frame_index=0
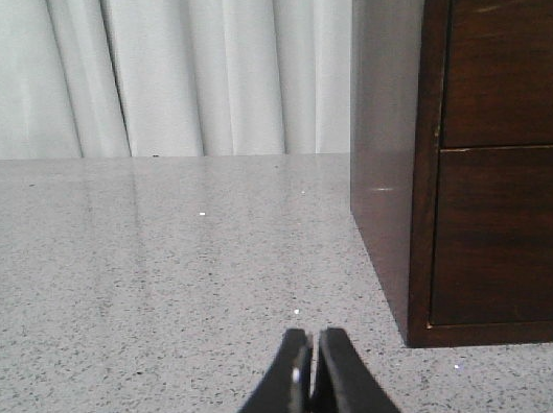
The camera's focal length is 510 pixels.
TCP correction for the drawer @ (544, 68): right by 11.2 cm, then up by 5.2 cm
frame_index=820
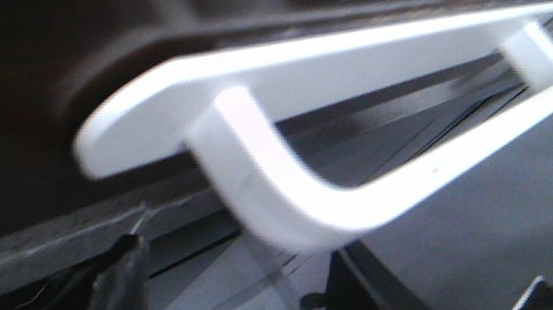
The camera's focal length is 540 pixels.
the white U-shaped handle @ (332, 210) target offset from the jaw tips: right by 1.5 cm, then up by 2.7 cm, then back by 1.9 cm
